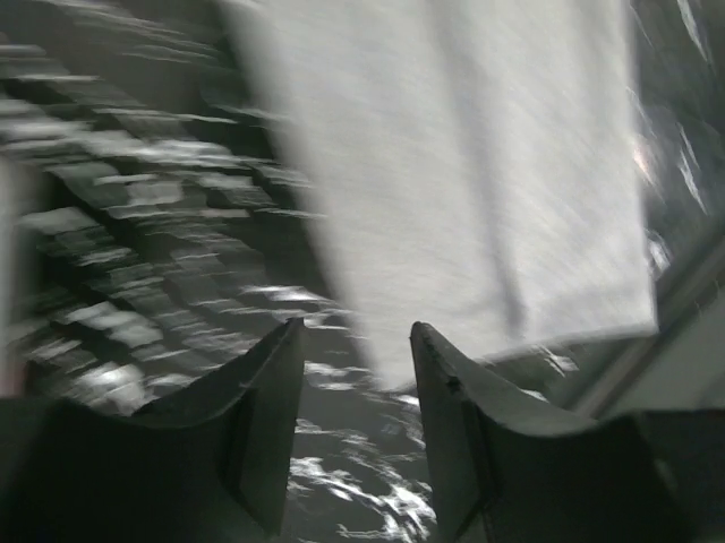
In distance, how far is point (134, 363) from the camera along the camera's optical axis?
0.352m

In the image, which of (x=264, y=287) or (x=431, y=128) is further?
(x=264, y=287)

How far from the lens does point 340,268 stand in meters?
0.307

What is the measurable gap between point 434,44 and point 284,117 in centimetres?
10.0

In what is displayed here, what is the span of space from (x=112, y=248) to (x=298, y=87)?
17.9 centimetres

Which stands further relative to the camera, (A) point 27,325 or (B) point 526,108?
(A) point 27,325

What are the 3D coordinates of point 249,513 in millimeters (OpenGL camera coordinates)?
(-22, -46, -85)

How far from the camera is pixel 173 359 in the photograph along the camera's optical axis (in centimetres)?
34.6

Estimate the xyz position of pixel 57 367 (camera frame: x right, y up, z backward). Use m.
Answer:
(-0.253, -0.076, -0.361)

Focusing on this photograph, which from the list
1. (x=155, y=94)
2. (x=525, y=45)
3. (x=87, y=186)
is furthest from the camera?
(x=87, y=186)

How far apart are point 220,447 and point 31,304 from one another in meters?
0.361

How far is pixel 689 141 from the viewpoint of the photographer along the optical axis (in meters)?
0.259

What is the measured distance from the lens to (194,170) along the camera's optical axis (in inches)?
11.61

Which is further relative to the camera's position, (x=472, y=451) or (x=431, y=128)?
(x=431, y=128)

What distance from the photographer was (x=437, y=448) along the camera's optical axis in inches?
4.45

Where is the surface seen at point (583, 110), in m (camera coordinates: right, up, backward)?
(0.130, 0.098, -0.259)

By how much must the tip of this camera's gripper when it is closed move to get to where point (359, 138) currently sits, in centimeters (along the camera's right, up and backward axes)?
(-0.1, 10.5, -12.6)

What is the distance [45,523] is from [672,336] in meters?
0.356

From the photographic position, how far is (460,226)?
28.9cm

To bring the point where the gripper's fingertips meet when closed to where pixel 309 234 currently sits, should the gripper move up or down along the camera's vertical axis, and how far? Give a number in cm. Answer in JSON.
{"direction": "up", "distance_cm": 4.7}

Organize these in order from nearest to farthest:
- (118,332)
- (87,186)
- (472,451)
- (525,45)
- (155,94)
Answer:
(472,451), (525,45), (155,94), (87,186), (118,332)

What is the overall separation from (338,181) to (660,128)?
196 mm

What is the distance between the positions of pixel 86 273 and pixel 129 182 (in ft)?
0.271

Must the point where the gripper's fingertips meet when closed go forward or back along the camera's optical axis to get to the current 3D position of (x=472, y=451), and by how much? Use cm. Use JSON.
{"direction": "back", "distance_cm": 7.3}

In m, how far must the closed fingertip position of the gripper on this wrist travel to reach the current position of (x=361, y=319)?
0.170

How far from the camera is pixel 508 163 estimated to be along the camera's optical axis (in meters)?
0.273

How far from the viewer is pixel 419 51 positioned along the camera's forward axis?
0.257m
